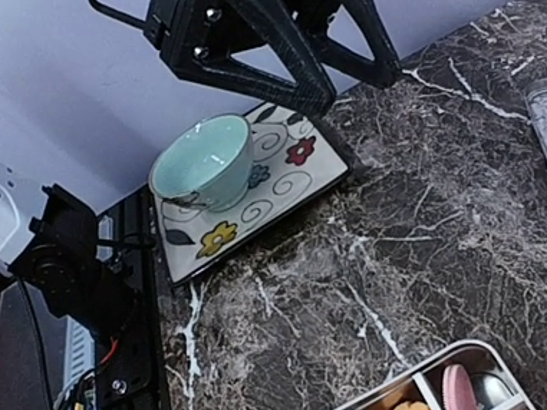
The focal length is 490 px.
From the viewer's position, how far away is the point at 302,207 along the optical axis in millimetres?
475

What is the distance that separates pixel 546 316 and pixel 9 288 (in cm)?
67.9

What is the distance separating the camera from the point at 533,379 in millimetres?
264

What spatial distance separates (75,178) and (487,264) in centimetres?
51.7

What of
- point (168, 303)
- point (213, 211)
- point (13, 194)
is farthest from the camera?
point (213, 211)

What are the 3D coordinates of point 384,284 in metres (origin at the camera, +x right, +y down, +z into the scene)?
(0.085, 0.062, 0.370)

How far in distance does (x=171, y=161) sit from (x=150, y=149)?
0.386 feet

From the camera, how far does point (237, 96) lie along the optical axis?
2.007 ft

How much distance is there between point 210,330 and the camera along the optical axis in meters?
0.42

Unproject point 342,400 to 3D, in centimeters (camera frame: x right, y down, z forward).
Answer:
(4.6, 13.7, 32.2)

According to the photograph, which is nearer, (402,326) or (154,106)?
(402,326)

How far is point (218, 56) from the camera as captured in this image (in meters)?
0.22

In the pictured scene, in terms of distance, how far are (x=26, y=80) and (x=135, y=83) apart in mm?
138

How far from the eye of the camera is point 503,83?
17.93 inches

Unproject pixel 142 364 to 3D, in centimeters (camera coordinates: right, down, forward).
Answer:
(-12.1, 14.4, 42.3)

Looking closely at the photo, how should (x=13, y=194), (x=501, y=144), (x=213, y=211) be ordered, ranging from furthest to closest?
(x=213, y=211)
(x=501, y=144)
(x=13, y=194)

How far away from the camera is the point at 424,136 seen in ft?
1.51

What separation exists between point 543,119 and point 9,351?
655mm

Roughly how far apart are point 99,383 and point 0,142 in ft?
1.10

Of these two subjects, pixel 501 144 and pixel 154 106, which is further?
pixel 154 106

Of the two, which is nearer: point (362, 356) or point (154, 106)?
point (362, 356)

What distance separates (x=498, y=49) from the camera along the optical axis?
1.633 ft

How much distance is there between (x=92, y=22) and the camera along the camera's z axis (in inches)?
20.40
